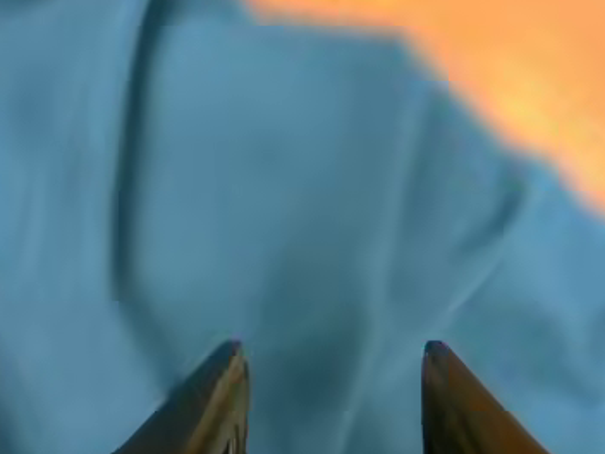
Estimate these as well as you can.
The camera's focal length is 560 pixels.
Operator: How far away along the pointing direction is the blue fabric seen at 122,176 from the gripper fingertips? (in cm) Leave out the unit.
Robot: 10
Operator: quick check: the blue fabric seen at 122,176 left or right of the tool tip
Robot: left
